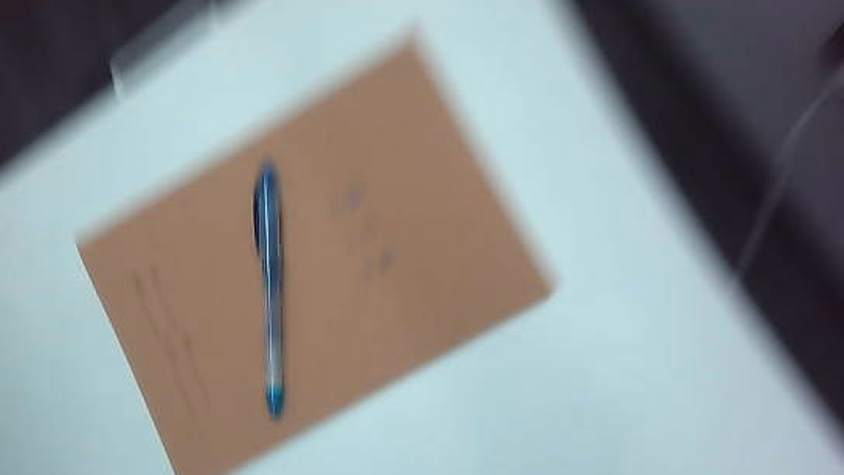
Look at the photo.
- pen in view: true
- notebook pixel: (410, 275)
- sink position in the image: no sink in this image
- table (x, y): (520, 461)
